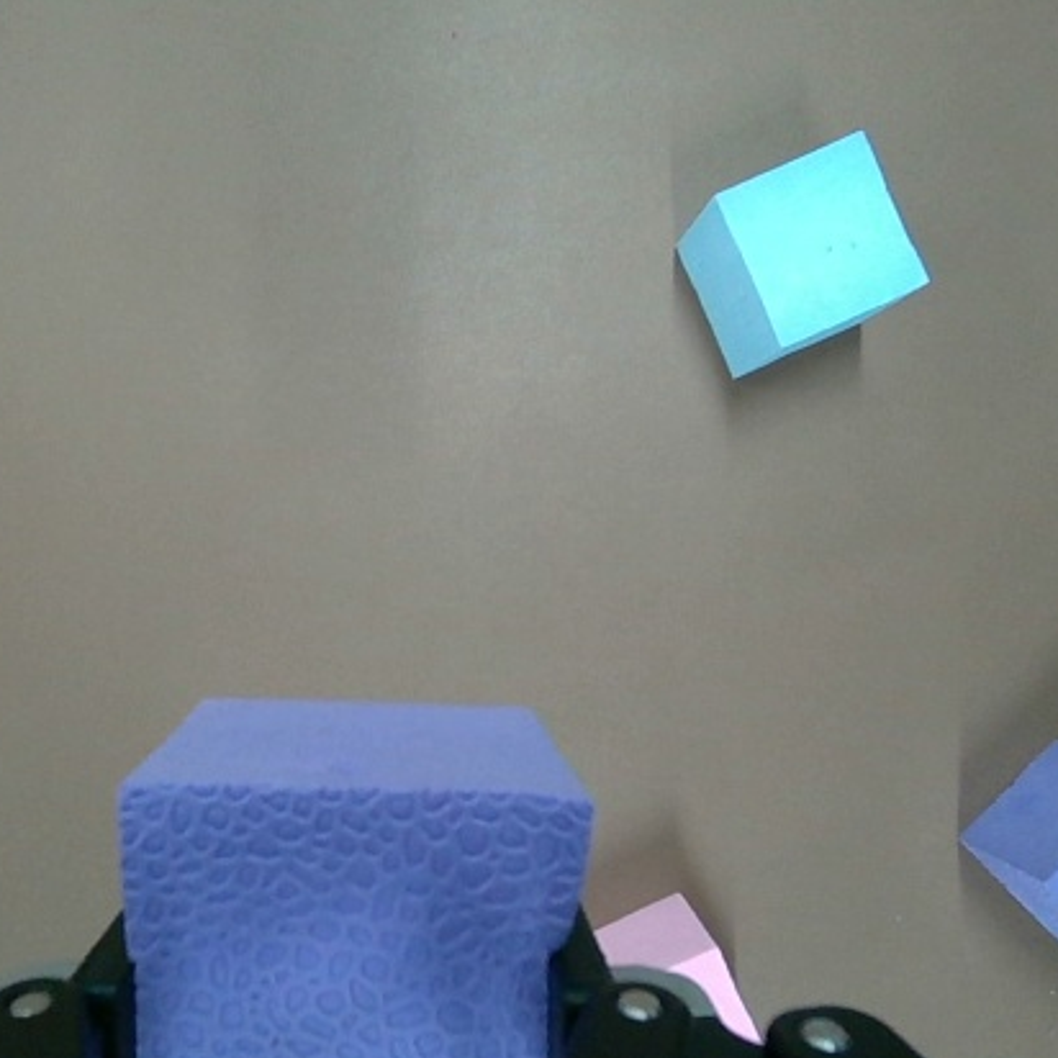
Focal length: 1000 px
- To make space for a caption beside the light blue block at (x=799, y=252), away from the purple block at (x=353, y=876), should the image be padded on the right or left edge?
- right
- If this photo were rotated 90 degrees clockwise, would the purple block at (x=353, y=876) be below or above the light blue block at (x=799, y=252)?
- above
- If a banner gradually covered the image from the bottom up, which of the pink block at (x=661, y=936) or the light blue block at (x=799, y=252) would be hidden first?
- the pink block
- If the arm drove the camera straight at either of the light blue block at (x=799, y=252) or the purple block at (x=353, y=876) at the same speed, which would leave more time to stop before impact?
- the light blue block
